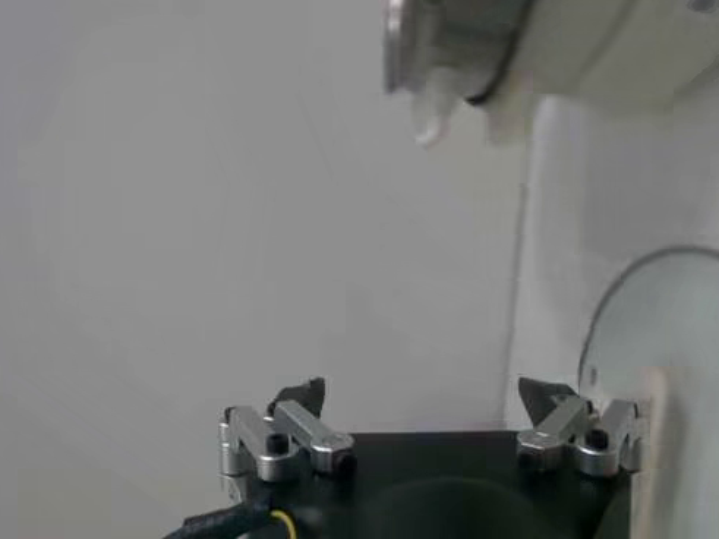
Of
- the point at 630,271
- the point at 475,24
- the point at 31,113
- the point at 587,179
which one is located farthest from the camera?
the point at 31,113

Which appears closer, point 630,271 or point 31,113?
point 630,271

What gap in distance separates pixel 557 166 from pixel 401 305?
27.6 cm

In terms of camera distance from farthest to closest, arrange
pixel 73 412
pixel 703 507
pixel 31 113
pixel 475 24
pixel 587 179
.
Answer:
1. pixel 73 412
2. pixel 31 113
3. pixel 587 179
4. pixel 703 507
5. pixel 475 24

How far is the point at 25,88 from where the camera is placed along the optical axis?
62.9cm

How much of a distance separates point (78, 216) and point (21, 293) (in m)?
0.13

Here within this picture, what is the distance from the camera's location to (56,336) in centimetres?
67.2

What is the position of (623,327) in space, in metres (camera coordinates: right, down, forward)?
(0.231, 0.051, 0.406)

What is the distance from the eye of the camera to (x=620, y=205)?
0.42 meters

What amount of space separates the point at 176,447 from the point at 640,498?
1.944 ft

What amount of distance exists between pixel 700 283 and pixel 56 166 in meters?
0.72

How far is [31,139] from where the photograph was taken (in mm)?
638

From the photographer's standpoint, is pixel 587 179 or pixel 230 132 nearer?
pixel 587 179

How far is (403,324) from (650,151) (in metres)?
0.40

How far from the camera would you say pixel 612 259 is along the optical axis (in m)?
0.43

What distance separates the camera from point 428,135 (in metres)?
0.34

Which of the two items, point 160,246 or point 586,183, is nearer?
point 586,183

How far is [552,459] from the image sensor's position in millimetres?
150

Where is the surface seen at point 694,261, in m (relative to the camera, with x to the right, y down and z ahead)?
(0.237, -0.006, 0.323)

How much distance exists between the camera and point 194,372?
686 mm

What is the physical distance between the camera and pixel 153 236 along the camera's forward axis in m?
0.66

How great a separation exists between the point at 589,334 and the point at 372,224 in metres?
0.32

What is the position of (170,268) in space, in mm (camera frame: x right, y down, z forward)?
(-251, -1, 665)
